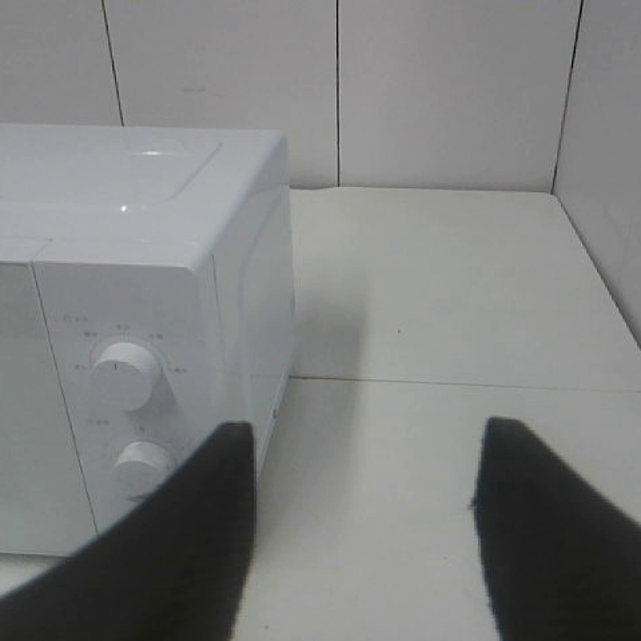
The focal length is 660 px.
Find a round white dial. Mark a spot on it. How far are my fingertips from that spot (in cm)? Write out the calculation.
Where the fingertips would meet: pixel (367, 467), depth ≈ 12.0 cm
Round white dial: pixel (127, 370), depth ≈ 37.9 cm
Ahead = object depth - fingertip depth = 37.9 - 12.0 = 25.9 cm
Right of the fingertips ≈ -13.5 cm
Down from the fingertips ≈ 1.2 cm
Straight-line distance = sqrt(ahead^2 + right^2 + down^2) = sqrt(25.9^2 + (-13.5)^2 + 1.2^2) = 29.2 cm
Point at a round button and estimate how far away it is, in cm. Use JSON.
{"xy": [144, 464], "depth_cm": 41.3}
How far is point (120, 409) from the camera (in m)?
0.39
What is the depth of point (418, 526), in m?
0.53
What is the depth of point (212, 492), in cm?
9.0
